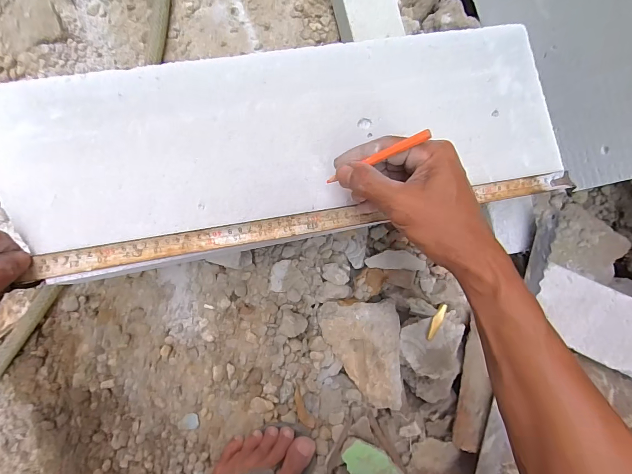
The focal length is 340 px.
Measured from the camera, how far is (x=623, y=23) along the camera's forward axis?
0.352m

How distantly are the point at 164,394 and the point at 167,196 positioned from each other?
30.2 centimetres

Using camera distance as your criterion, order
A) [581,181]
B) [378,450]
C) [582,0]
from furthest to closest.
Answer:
1. [378,450]
2. [581,181]
3. [582,0]

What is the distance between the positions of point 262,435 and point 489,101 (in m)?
0.515

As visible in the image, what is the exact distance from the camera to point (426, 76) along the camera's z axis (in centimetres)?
37.8

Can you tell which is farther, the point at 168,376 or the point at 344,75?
the point at 168,376

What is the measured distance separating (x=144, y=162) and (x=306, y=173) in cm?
16.0

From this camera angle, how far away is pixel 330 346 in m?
0.502

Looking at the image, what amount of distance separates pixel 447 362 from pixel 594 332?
199mm

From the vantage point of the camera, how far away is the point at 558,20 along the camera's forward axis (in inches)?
16.03

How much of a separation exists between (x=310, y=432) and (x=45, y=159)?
0.475 metres

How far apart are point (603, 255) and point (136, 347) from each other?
708mm

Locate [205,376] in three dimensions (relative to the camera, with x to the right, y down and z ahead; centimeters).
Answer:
(-15.6, 19.6, 47.5)

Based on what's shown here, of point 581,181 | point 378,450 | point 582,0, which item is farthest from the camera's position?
point 378,450

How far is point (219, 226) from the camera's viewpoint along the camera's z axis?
0.332 m

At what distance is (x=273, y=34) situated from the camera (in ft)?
1.594

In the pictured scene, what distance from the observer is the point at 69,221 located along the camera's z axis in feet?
1.032

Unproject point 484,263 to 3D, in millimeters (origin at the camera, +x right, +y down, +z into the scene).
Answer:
(125, 19, 249)

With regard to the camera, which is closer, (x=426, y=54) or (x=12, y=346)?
(x=426, y=54)

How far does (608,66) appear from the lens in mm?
375

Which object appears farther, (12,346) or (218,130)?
(12,346)

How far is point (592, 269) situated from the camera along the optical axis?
1.715 ft

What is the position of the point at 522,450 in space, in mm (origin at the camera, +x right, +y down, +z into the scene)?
(155, 161, 253)
